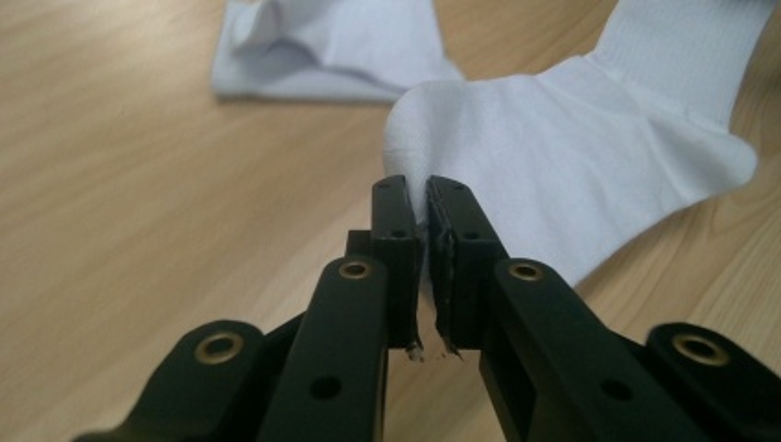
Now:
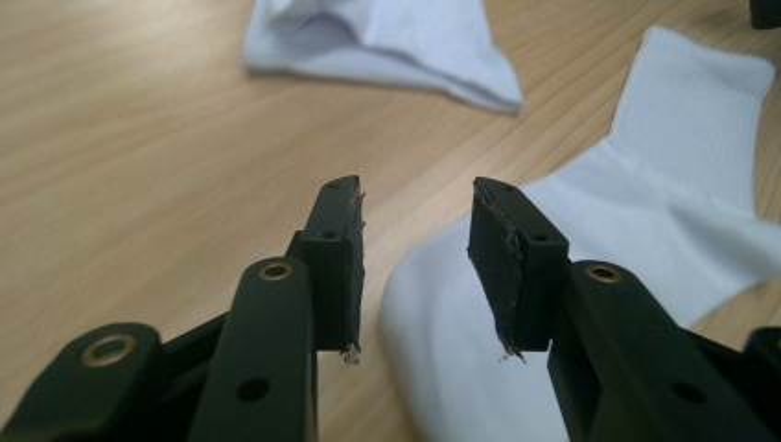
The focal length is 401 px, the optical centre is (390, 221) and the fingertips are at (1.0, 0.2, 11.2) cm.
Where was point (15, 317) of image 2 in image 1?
[18, 335]
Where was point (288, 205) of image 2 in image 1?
[258, 222]
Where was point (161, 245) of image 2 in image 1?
[143, 266]
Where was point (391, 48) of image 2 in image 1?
[349, 68]
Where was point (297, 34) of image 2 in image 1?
[260, 59]
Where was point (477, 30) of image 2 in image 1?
[430, 43]
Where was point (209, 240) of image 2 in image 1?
[185, 260]
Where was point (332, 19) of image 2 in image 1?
[292, 44]
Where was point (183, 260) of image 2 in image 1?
[162, 279]
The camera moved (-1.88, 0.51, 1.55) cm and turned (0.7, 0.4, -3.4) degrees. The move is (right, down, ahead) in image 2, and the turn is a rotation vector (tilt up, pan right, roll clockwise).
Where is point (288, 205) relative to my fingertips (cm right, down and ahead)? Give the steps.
Same point in image 1: (258, 222)
Lens distortion: small
With the camera's turn undone = (258, 222) rotated by (-0.7, -0.4, 3.4) degrees = (255, 219)
Parallax in x = 255 − 288 = -33 px
Pixels from centre = 255 − 390 = -135 px
Depth = (focal length × move right − pixels from centre × move ahead) / parallax = (401 × (-1.88) − (-135) × 1.55) / (-33) = (-753.88 − (-209.25)) / (-33) = -544.63 / (-33) = 16.5 cm
Right of the camera = (x − centre x) × depth / focal length = (288 − 390) × 16.5 / 401 = -4.2 cm
Down from the camera = (y − centre y) × depth / focal length = (205 − 221) × 16.5 / 401 = -0.7 cm
From the fingertips = (right, down, depth) − fingertips = (-4.2, -0.7, 16.5) − (1.0, 0.2, 11.2) = (-5.2, -0.9, 5.3) cm
Is that point where the fingertips would close? no
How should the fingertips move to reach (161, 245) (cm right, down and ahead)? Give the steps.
Same point in image 1: (143, 266)
Lens distortion: small
With the camera's turn undone = (143, 266) rotated by (-0.7, -0.4, 3.4) degrees = (136, 256)
Parallax in x = 136 − 161 = -25 px
Pixels from centre = 136 − 390 = -254 px
Depth = (focal length × move right − pixels from centre × move ahead) / parallax = (401 × (-1.88) − (-254) × 1.55) / (-25) = (-753.88 − (-393.7)) / (-25) = -360.18 / (-25) = 14.4 cm
Right of the camera = (x − centre x) × depth / focal length = (161 − 390) × 14.4 / 401 = -8.2 cm
Down from the camera = (y − centre y) × depth / focal length = (245 − 221) × 14.4 / 401 = 0.9 cm
From the fingertips = (right, down, depth) − fingertips = (-8.2, 0.9, 14.4) − (1.0, 0.2, 11.2) = (-9.2, 0.7, 3.2) cm
Is that point where the fingertips would close? no
